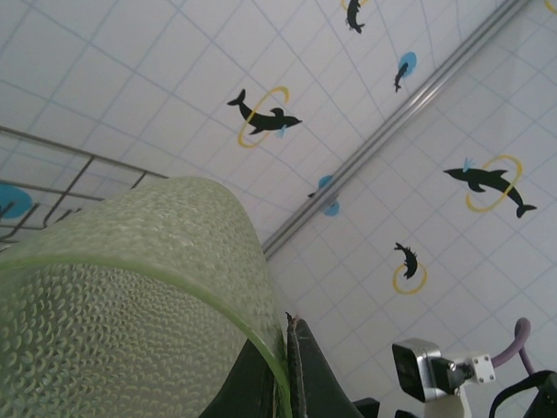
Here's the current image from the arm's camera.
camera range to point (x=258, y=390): 0.061 metres
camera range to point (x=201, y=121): 0.570 metres
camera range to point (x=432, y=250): 0.800 metres
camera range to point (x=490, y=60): 0.819 metres
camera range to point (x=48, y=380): 0.110 metres
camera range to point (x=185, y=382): 0.129 metres
